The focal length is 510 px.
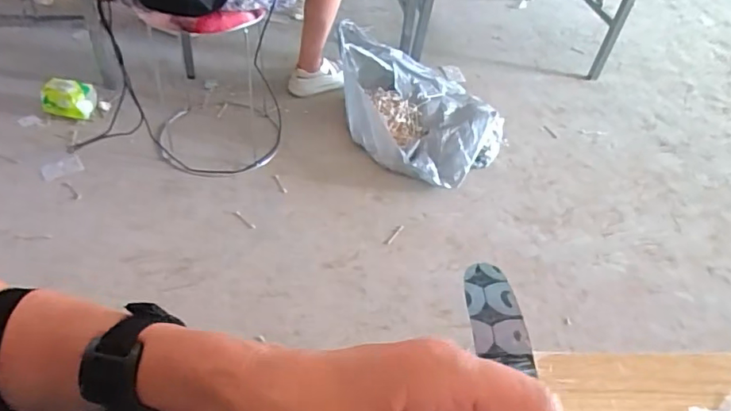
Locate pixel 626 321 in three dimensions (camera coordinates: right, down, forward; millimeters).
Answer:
(615, 274, 1206)

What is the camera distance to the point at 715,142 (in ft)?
5.79

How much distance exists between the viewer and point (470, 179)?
1502 mm

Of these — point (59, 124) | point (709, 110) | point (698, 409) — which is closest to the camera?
point (698, 409)

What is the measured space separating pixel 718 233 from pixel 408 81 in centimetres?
99.6

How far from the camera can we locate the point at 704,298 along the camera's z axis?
4.194 feet

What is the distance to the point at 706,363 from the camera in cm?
55.3

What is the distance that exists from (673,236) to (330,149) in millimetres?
1006

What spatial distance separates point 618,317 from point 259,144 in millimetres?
1047

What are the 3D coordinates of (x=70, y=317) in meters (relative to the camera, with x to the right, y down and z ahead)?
(-0.167, 0.064, 0.286)

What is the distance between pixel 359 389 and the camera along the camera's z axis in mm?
203

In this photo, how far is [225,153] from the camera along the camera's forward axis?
1486 mm

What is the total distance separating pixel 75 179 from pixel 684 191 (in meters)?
1.75

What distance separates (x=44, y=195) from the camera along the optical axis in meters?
1.30

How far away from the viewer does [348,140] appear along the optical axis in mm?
1603

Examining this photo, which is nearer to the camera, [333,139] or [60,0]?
[333,139]

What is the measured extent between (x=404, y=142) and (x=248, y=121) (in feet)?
1.61

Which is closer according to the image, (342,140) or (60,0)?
(342,140)

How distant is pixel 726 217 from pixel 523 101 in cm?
70.9

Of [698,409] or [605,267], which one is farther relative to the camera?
[605,267]

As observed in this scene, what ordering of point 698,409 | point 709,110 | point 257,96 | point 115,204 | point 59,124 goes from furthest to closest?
point 709,110
point 257,96
point 59,124
point 115,204
point 698,409

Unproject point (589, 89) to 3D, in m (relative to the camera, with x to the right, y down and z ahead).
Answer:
(0.841, -0.437, 1.945)

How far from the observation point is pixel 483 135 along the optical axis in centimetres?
153.1
